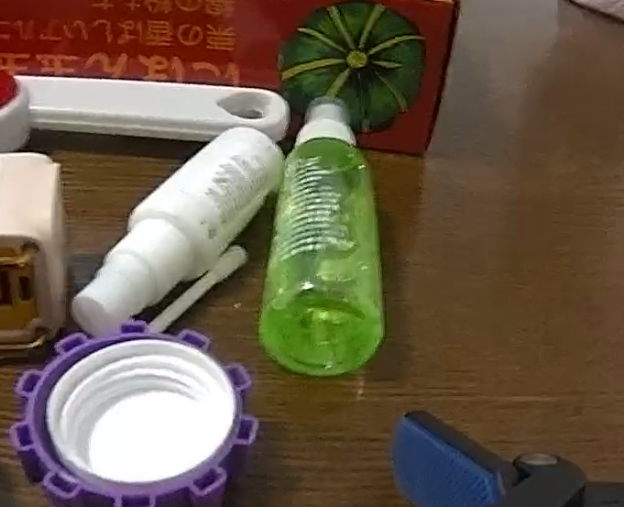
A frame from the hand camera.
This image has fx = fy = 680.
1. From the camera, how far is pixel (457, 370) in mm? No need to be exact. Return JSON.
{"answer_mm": 193}
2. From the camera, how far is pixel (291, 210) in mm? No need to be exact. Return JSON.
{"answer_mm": 200}
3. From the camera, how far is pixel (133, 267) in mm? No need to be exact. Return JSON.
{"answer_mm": 181}
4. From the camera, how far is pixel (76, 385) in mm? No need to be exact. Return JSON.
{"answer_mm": 142}
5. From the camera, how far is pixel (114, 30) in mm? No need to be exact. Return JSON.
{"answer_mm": 261}
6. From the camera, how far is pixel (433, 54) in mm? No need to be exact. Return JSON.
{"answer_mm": 264}
